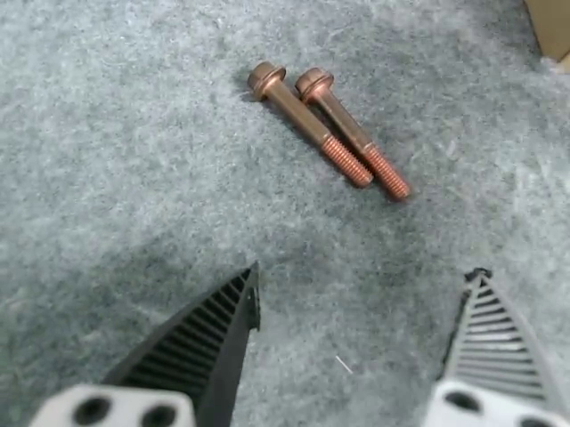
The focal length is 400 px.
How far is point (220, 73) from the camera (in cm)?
20.3
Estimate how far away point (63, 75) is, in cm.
19.1
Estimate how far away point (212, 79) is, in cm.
20.1
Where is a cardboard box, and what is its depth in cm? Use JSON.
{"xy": [549, 13], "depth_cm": 24.1}
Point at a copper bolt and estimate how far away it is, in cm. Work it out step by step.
Location: (265, 77)
Edge pixels: (256, 67), (346, 175)
Apparent size = √((346 - 256)² + (175 - 67)²) = 141 px
Actual size ≈ 6.7 cm
Distance = focal length × actual size / apparent size = 400 × 6.7 / 141 = 19.0 cm
